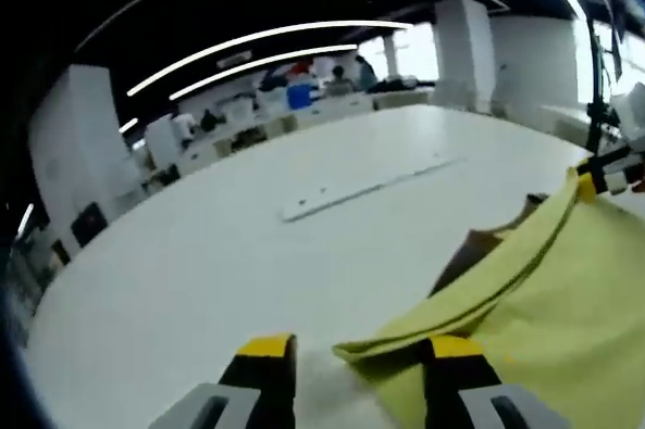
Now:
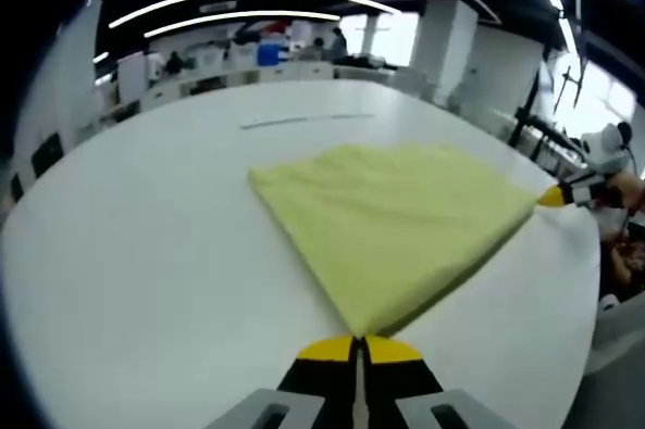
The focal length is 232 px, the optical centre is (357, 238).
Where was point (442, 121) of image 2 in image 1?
[534, 144]
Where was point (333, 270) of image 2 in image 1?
out of view
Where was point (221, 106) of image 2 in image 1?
[252, 176]
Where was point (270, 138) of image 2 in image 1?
[336, 250]
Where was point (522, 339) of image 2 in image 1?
out of view
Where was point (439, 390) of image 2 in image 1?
on the gripper
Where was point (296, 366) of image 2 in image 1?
on the gripper
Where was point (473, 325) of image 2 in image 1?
out of view
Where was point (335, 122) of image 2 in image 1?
[428, 186]
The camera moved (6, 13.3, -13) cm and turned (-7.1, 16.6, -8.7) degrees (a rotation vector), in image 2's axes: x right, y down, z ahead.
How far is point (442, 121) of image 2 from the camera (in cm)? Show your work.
Same point in image 1: (534, 144)
Lens distortion: too large to triangulate
Estimated depth ≈ 58.0 cm
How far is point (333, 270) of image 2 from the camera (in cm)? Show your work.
Same point in image 1: out of view, so can't triangulate
Estimated depth ≈ 15.2 cm
